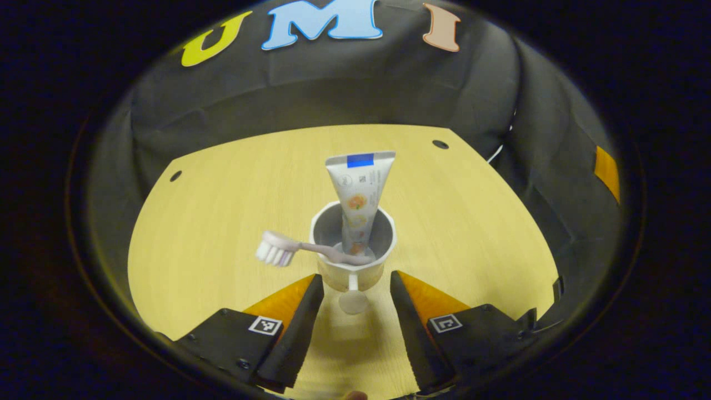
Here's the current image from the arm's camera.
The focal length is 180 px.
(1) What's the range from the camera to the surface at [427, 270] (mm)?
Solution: approximately 236 mm
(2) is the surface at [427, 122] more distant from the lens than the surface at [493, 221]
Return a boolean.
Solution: true
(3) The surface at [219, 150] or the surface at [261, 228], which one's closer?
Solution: the surface at [261, 228]
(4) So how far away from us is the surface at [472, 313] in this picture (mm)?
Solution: approximately 61 mm
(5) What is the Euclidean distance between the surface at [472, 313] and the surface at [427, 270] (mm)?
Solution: approximately 188 mm
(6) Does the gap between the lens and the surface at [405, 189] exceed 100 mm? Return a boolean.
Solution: true
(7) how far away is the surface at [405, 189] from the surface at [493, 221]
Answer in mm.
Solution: approximately 218 mm
